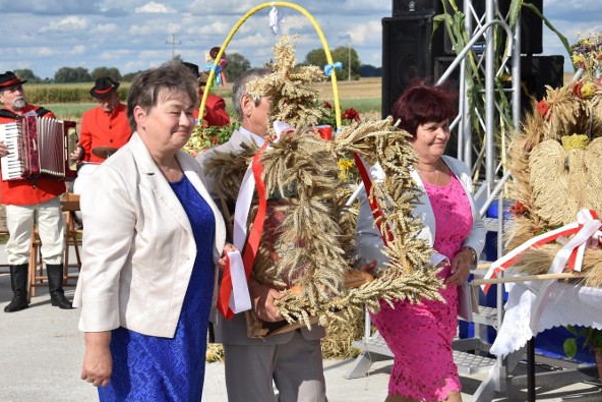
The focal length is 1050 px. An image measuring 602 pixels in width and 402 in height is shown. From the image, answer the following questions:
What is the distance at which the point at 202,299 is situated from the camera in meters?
3.63

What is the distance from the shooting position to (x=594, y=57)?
553 centimetres

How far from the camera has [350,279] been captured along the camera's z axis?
3.72 m

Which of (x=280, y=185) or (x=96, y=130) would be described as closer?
(x=280, y=185)

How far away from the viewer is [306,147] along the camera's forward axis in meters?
3.64

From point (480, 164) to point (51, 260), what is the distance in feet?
13.9

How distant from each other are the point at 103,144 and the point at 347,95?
139 ft

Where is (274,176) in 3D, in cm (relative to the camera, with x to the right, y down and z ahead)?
(-9, -8, 361)

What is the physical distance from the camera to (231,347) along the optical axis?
12.8ft

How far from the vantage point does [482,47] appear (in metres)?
6.89

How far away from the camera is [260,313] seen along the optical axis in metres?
3.67

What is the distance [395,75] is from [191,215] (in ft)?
16.0

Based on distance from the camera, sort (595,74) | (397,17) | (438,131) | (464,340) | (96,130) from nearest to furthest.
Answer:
(438,131) < (595,74) < (464,340) < (397,17) < (96,130)

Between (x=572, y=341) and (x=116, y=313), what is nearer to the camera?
(x=116, y=313)

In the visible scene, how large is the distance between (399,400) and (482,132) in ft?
10.1

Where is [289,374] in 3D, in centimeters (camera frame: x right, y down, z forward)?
(-4, 65, 395)

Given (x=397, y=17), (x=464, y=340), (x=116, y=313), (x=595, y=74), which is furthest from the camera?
(x=397, y=17)

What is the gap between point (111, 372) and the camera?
3.47 meters

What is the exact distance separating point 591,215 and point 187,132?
218 cm

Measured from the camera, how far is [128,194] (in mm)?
3429

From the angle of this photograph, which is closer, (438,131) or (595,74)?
(438,131)

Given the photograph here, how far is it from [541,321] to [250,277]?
2.20 meters

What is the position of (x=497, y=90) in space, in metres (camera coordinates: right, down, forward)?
(1.28, -0.72, 6.81)
